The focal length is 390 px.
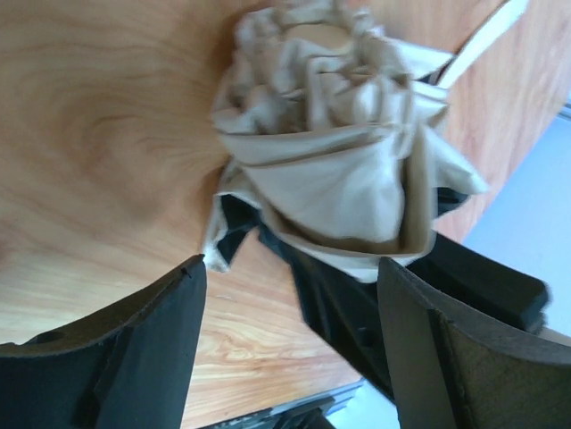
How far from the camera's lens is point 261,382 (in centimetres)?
35.5

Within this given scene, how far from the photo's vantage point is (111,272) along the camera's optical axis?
0.155 metres

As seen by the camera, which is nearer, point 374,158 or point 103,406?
point 103,406

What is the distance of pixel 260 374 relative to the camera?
1.118ft

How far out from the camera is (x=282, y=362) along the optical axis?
36.6 cm

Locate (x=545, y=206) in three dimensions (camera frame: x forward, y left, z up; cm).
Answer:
(78.7, -54.5, 1.8)

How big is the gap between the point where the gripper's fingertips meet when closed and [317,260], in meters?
0.034

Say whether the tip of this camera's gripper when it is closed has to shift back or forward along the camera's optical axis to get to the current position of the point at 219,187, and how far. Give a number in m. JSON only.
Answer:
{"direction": "forward", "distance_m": 0.022}

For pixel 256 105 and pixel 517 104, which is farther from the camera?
pixel 517 104

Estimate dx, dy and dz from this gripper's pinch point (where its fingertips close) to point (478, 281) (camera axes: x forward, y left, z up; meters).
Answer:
(0.017, -0.083, -0.010)

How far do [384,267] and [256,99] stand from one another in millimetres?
72

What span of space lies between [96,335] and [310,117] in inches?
3.16

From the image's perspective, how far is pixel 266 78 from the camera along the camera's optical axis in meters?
0.119

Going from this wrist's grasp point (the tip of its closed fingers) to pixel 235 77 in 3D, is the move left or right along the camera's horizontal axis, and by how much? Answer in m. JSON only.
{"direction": "left", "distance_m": 0.019}

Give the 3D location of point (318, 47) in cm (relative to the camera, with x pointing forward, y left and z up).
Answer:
(11.6, -1.0, 5.0)

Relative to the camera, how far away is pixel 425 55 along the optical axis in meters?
0.178

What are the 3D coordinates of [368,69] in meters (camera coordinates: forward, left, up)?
(0.119, -0.026, 0.045)

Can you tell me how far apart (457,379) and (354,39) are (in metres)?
0.100

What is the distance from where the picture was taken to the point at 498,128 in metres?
0.487

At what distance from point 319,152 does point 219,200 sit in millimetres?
66

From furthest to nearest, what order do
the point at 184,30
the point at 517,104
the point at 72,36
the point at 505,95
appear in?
the point at 517,104, the point at 505,95, the point at 184,30, the point at 72,36

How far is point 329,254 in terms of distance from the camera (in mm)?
142

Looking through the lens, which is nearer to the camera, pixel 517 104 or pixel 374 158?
pixel 374 158

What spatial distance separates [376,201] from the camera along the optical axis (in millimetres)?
127

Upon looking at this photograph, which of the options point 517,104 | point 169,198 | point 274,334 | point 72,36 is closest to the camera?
point 72,36

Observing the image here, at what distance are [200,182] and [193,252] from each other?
39 mm

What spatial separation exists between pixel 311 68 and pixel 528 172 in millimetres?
880
